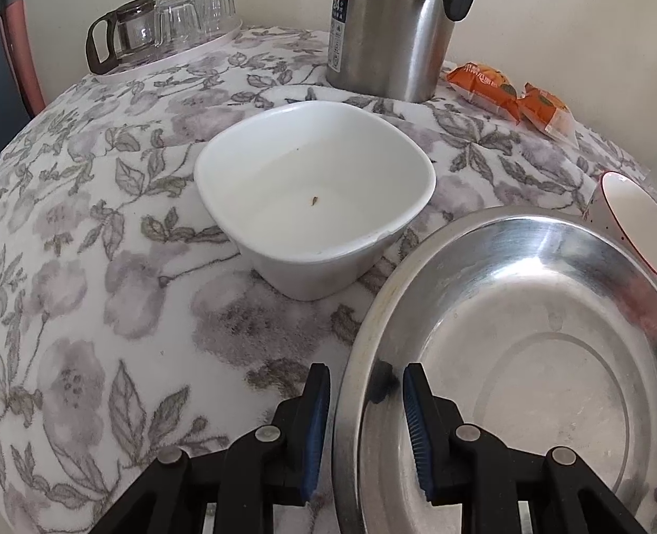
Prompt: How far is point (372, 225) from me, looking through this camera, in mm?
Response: ~206 mm

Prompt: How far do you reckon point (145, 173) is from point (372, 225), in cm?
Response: ~19.0 cm

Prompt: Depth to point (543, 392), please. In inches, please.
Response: ~4.9 in

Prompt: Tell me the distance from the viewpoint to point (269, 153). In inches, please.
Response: ~7.5 in

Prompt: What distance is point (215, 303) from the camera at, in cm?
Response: ~17.6 cm

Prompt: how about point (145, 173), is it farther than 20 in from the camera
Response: no

